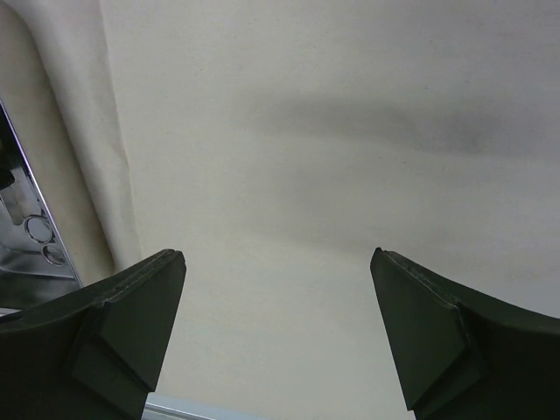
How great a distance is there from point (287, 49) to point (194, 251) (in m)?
0.164

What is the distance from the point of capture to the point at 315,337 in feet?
0.960

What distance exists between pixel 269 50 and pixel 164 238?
0.162 m

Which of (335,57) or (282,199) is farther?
(282,199)

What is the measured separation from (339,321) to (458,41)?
0.210 m

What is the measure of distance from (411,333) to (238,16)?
17.4 centimetres

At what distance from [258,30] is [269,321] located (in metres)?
0.221

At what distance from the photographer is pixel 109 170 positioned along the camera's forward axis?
0.250 m

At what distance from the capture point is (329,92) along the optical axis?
194 mm

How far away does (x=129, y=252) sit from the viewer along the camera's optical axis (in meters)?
0.287

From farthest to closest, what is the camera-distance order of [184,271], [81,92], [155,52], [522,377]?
1. [81,92]
2. [155,52]
3. [184,271]
4. [522,377]

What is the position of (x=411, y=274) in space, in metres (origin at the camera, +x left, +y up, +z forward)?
(-0.042, -0.021, 0.108)

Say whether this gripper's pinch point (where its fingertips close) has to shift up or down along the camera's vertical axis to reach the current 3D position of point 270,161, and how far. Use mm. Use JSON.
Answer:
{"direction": "up", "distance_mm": 49}

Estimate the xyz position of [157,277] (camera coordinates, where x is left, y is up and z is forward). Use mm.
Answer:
(41, -24, 118)

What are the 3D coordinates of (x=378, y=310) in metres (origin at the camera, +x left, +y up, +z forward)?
(-0.077, -0.078, 0.265)

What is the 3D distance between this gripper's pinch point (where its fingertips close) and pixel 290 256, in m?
0.109

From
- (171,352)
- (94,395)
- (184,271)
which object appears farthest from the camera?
(171,352)

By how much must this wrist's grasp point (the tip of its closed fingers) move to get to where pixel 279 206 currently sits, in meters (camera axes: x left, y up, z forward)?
(-0.004, 0.020, 0.088)

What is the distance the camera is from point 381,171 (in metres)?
0.210

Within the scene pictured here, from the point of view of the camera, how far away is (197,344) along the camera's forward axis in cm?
33.0

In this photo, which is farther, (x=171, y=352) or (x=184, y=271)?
(x=171, y=352)

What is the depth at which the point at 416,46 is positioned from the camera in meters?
0.175

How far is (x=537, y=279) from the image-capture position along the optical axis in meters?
0.225

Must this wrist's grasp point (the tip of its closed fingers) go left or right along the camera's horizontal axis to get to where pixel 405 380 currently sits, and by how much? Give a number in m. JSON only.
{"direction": "right", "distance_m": 0.044}

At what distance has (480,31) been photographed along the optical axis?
0.166 meters

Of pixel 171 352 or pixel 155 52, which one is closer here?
pixel 155 52

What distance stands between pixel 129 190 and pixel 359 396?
27.6cm
